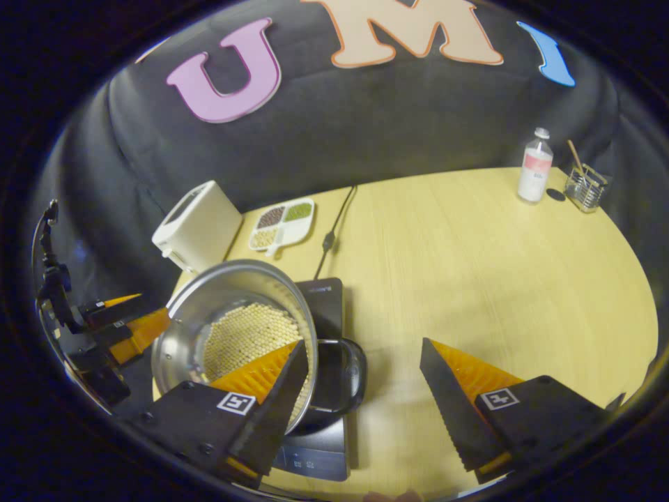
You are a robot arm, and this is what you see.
Tell me the distance between pixel x=240, y=105 and the bottle at x=534, y=167. Reply in plain English.
Looks like 622 mm.

Pixel x=380, y=409 nearer to the lens than the bottle at x=534, y=167?
yep

Along the viewing direction, how far away is the cooktop at x=327, y=300? Reply in plain English.
It's 274 mm away.

